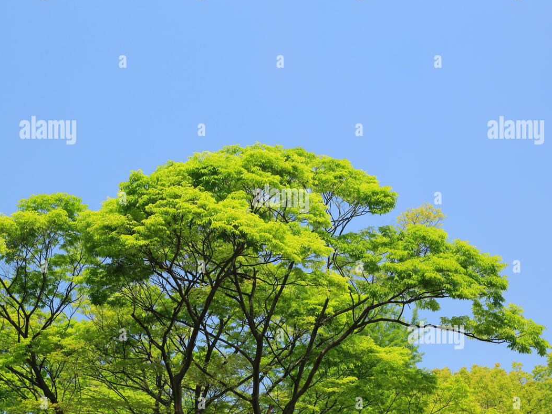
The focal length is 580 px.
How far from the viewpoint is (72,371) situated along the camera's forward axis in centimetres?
2172

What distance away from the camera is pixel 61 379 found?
2425 centimetres

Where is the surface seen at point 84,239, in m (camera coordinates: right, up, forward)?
(-5.96, -1.01, 18.25)

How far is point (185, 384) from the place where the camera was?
20.4 metres

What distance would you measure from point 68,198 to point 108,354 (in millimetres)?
6205

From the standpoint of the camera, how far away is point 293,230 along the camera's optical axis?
16593 millimetres

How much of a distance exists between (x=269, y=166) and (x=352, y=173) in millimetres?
3345

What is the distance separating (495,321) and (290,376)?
24.7ft

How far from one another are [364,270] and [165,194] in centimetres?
641

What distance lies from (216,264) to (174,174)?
2935mm

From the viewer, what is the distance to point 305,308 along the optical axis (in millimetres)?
19577

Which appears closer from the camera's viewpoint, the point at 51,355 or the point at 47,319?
the point at 51,355

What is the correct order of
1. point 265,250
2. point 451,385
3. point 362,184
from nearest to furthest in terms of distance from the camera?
point 265,250, point 362,184, point 451,385

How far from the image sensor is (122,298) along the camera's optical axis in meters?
20.0

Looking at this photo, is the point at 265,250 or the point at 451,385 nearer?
the point at 265,250

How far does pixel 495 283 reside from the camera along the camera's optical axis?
16.9 m

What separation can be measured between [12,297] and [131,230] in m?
8.39

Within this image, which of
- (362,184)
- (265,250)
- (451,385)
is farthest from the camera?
(451,385)

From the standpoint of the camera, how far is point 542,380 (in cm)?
3570

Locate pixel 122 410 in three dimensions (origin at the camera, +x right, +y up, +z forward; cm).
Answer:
(-624, -825, 2354)

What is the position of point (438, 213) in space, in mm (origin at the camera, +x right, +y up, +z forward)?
(8947, -332, 32053)

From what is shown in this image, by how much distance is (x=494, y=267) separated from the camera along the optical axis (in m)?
17.2

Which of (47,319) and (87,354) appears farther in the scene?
(47,319)
